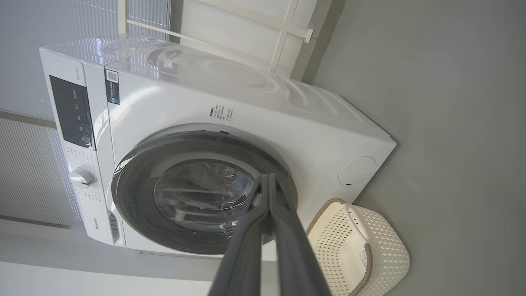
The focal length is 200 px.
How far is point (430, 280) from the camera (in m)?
0.381
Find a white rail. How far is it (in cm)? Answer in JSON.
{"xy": [282, 25], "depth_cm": 100.2}
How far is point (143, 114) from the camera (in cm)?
39.0
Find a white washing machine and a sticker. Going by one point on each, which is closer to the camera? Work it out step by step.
White washing machine: pixel (179, 122), depth ≈ 40.4 cm
Sticker: pixel (112, 75), depth ≈ 34.3 cm
Comparison: 34.3 < 40.4
Closer to the camera: sticker
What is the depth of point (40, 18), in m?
0.887
